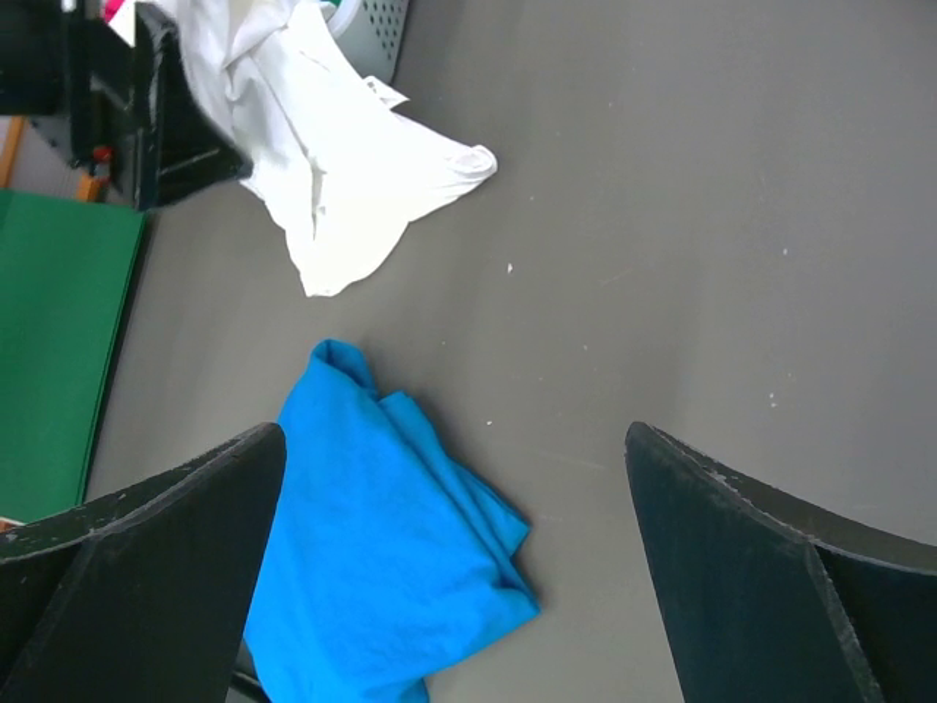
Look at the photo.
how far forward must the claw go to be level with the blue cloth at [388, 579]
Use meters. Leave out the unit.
0.039
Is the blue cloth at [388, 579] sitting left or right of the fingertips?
left
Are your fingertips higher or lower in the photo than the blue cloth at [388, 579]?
higher
